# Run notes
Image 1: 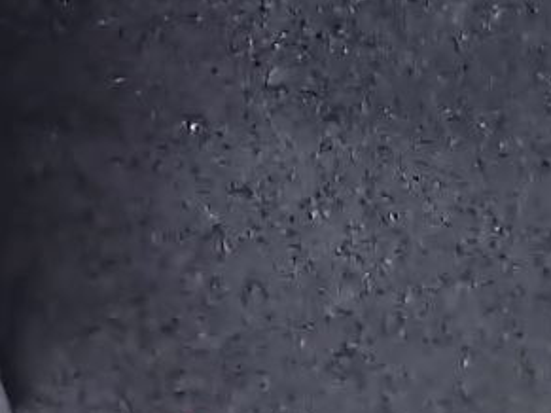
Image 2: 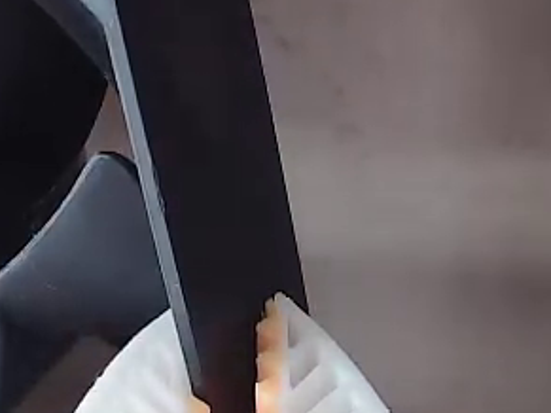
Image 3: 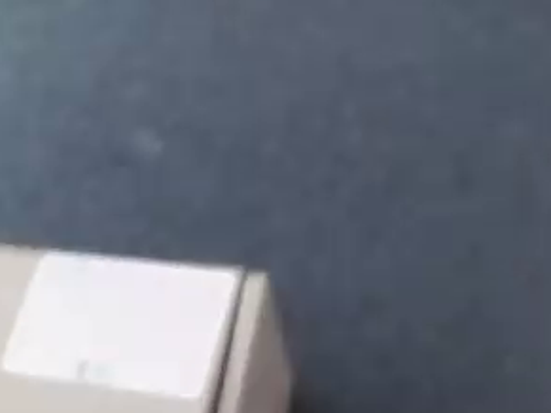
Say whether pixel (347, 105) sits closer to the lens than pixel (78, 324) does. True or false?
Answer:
False
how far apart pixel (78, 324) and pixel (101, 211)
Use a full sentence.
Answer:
Pixel (78, 324) and pixel (101, 211) sit about 14.0 cm from each other.
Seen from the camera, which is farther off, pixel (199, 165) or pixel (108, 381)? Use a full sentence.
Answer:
Of pixel (199, 165) and pixel (108, 381), the more remote from the camera is pixel (199, 165).
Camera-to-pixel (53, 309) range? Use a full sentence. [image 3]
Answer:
Pixel (53, 309) lies at roughly 34.6 cm from the camera.
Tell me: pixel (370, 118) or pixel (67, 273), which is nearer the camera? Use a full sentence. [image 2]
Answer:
Weighing pixel (370, 118) against pixel (67, 273) for camera distance, the nearer is pixel (67, 273).
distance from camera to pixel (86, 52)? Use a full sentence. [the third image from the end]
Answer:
Measured from the camera, pixel (86, 52) is 12.0 cm away.
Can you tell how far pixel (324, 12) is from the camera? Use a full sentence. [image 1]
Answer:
Seen from the camera, pixel (324, 12) lies at a depth of 12.0 cm.
